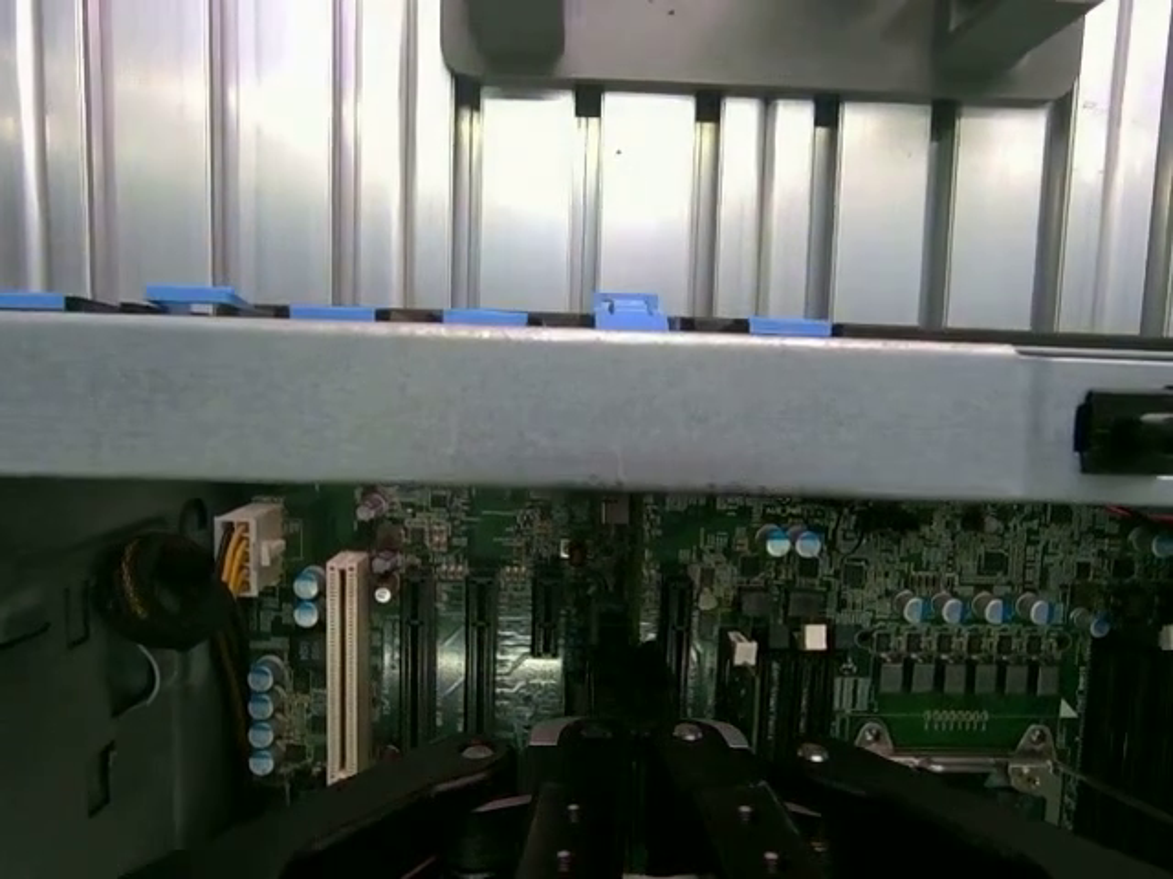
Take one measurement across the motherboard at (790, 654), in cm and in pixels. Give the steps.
Actual span ≈ 27.2 cm
Edge pixels: (250, 635), (1087, 665)
Span in the image = √((1087 - 250)² + (665 - 635)²) = 838 px
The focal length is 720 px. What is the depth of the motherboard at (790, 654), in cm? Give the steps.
Distance = focal length · actual span / span in the image = 720 · 27.2 / 838 = 23.4 cm
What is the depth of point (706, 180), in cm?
24.0
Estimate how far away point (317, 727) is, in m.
0.230
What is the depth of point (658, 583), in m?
0.230
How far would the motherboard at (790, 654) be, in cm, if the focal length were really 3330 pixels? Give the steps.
Distance = focal length · actual span / span in the image = 3330 · 27.2 / 838 = 108.1 cm
